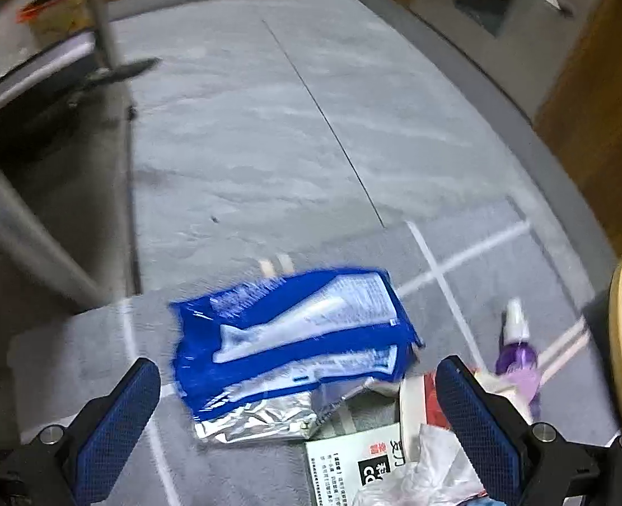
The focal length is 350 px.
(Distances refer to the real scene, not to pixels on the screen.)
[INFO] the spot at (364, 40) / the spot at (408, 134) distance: 47.6 centimetres.
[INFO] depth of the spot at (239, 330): 20.4 centimetres.
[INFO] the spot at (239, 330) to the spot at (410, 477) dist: 13.3 centimetres.
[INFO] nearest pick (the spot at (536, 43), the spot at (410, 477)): The spot at (410, 477).
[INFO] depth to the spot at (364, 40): 93.3 centimetres.
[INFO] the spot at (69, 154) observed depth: 45.7 centimetres.
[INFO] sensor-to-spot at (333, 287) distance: 21.6 centimetres.
